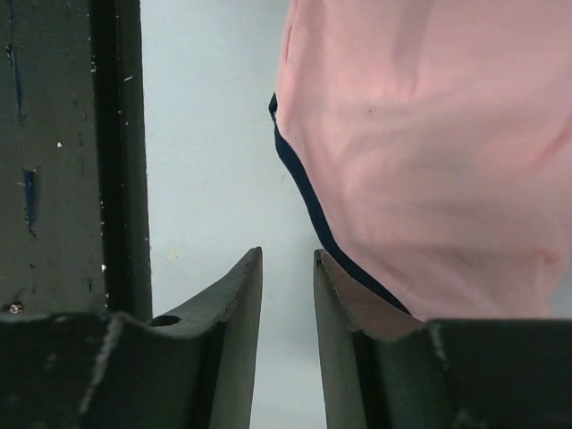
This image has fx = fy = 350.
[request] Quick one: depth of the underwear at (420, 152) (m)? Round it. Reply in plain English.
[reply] From where the picture was taken, the underwear at (420, 152) is about 0.18m away.
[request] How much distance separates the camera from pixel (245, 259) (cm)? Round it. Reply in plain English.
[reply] The distance between the lens and pixel (245, 259) is 13cm.
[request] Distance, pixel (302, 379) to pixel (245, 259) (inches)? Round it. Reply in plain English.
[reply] The segment joining pixel (302, 379) and pixel (245, 259) has a length of 5in.
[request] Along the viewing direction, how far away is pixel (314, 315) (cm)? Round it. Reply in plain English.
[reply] The camera sees pixel (314, 315) at a depth of 21cm.
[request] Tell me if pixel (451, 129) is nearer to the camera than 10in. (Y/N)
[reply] Y
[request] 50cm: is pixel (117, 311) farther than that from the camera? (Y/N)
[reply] N
